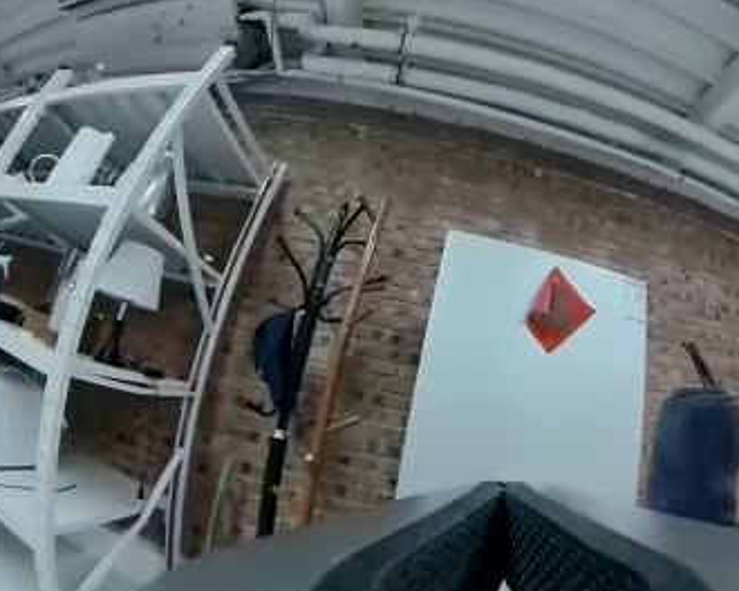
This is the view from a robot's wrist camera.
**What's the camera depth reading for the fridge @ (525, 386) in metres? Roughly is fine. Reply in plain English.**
About 0.6 m from the camera.

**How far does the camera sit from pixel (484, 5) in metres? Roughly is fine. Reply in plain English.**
Roughly 1.3 m.

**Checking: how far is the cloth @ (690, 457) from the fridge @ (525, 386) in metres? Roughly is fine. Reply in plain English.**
Somewhere around 0.6 m.

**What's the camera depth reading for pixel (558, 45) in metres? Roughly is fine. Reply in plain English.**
1.3 m, roughly.

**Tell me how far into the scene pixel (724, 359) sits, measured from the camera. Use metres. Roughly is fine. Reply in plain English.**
Pixel (724, 359) sits about 1.0 m away.

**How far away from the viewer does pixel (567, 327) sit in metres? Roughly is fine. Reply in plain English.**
Maybe 0.6 m.

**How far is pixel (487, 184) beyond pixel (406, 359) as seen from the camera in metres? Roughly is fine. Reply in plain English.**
0.2 m farther.

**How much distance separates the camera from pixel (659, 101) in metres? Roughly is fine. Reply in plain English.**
Pixel (659, 101) sits about 1.3 m away.

